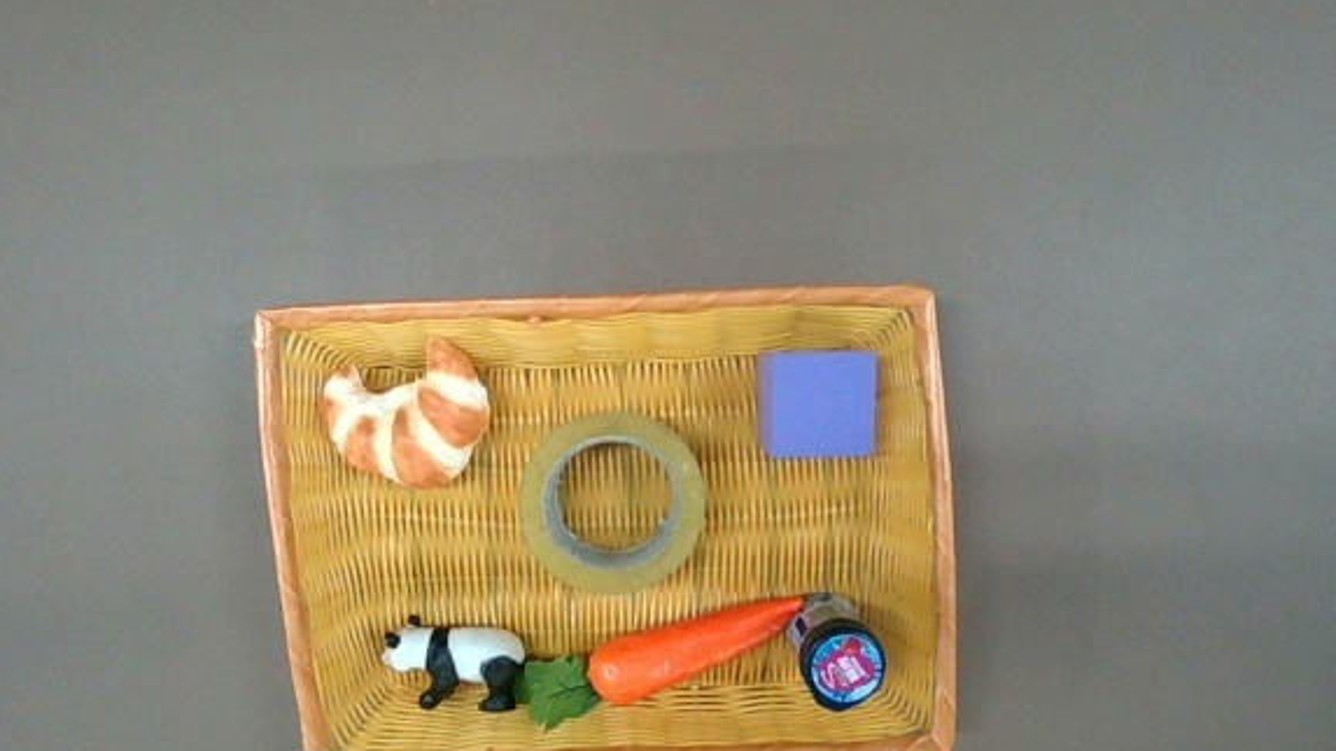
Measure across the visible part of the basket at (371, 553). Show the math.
True span ≈ 39.7 cm
Edge pixels: (274, 544), (949, 519)
Span in pixels = √((949 - 274)² + (544 - 519)²) = 675 px
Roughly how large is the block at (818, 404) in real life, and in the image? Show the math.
True span ≈ 6.7 cm
Edge pixels: (758, 404), (875, 404)
Span in pixels = 875 - 758 = 117 px
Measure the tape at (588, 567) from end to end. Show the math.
True span ≈ 11.1 cm
Edge pixels: (521, 503), (705, 503)
Span in pixels = 705 - 521 = 184 px
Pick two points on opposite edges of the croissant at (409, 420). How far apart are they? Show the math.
True span ≈ 9.6 cm
Edge pixels: (336, 445), (486, 394)
Span in pixels = √((486 - 336)² + (445 - 394)²) = 158 px
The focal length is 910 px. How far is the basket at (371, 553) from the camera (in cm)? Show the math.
Depth = focal length · true span / span in pixels = 910 · 39.7 / 675 = 53.5 cm
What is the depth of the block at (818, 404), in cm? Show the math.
Depth = focal length · true span / span in pixels = 910 · 6.7 / 117 = 52.1 cm
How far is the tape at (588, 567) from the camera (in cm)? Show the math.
Depth = focal length · true span / span in pixels = 910 · 11.1 / 184 = 54.9 cm
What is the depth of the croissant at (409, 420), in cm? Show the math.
Depth = focal length · true span / span in pixels = 910 · 9.6 / 158 = 55.3 cm
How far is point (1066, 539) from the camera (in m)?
0.601
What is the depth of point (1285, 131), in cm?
57.7
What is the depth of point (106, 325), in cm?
57.9
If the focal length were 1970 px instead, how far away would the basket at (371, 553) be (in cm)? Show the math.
Depth = focal length · true span / span in pixels = 1970 · 39.7 / 675 = 115.9 cm
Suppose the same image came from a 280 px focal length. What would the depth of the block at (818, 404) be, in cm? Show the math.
Depth = focal length · true span / span in pixels = 280 · 6.7 / 117 = 16.0 cm
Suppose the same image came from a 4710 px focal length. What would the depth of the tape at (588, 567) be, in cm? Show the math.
Depth = focal length · true span / span in pixels = 4710 · 11.1 / 184 = 284.1 cm
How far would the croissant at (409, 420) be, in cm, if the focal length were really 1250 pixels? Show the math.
Depth = focal length · true span / span in pixels = 1250 · 9.6 / 158 = 75.9 cm
